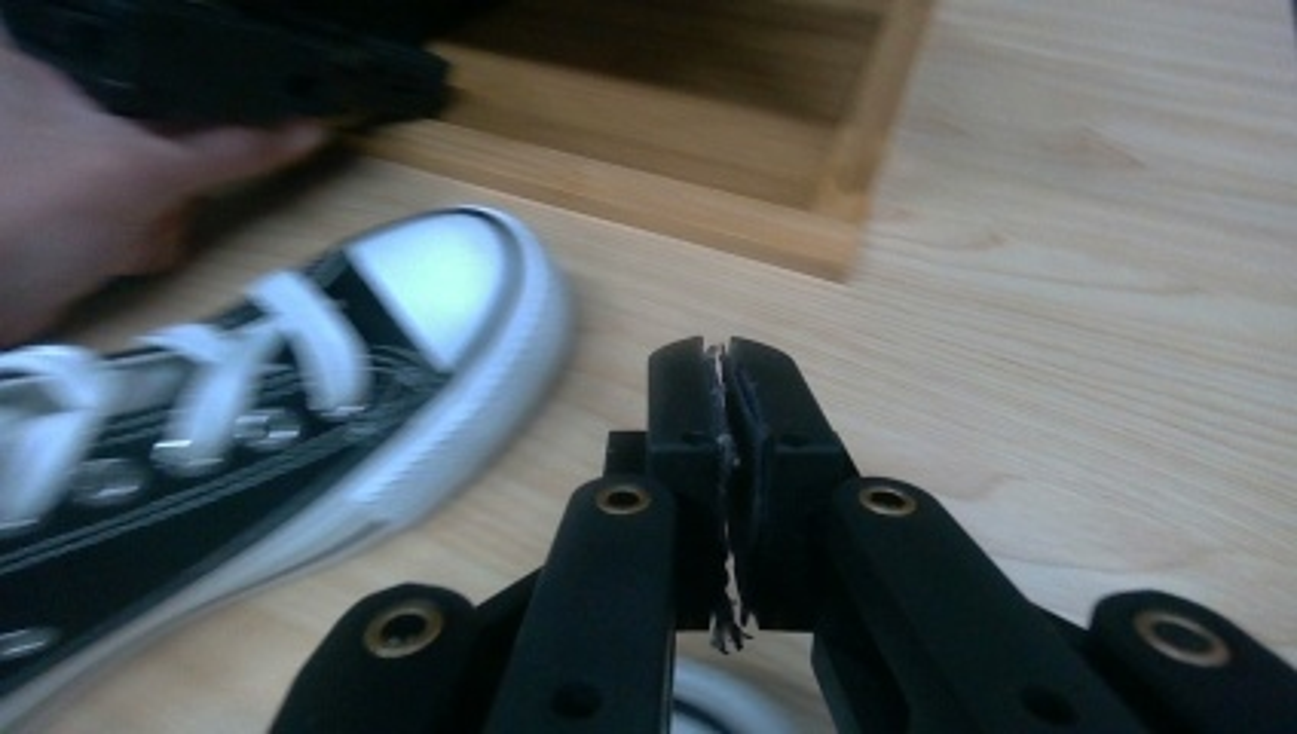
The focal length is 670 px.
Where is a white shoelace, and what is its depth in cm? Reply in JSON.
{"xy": [47, 438], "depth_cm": 13.5}
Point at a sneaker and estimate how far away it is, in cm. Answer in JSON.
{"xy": [218, 454], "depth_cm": 14.8}
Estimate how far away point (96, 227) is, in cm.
20.0
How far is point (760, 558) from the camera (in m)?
0.08
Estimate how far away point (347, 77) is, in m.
0.23
